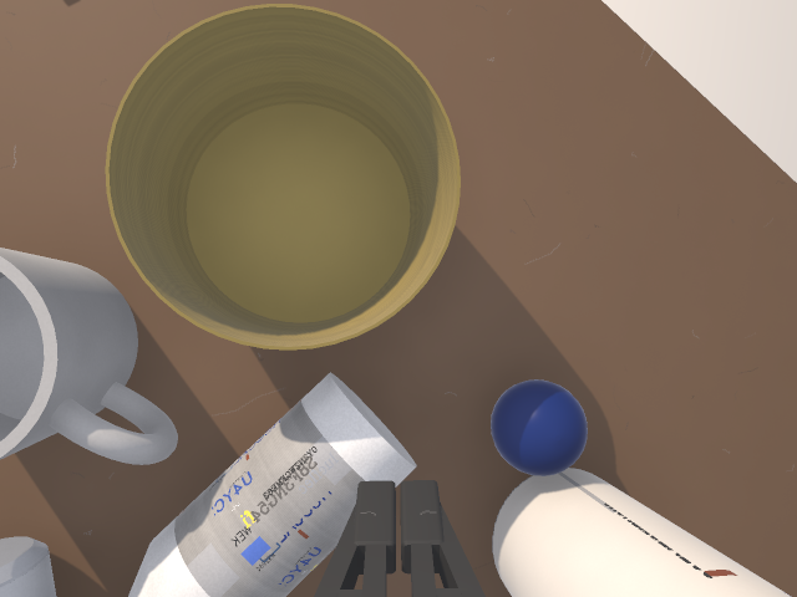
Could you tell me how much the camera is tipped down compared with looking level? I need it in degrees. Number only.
83
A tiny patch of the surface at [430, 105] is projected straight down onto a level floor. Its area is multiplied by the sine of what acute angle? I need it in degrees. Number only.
1
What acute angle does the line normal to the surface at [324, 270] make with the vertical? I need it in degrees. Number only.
0
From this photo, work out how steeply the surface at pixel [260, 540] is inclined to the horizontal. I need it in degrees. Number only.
4
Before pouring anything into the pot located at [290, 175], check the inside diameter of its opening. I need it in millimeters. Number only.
107
